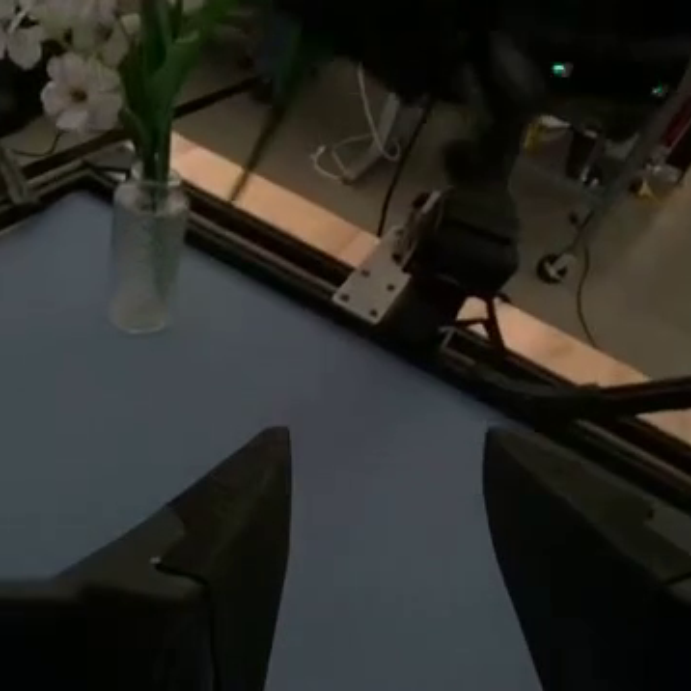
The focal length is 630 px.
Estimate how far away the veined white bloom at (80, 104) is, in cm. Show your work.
True span ≈ 3.7 cm
Edges: (74, 131), (91, 59)
Span in the image = √((91 - 74)² + (131 - 59)²) = 74 px
Distance = focal length × true span / span in the image = 630 × 3.7 / 74 = 31.5 cm
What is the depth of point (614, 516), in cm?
7.2
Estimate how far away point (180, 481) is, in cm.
42.5
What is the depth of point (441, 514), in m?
0.47
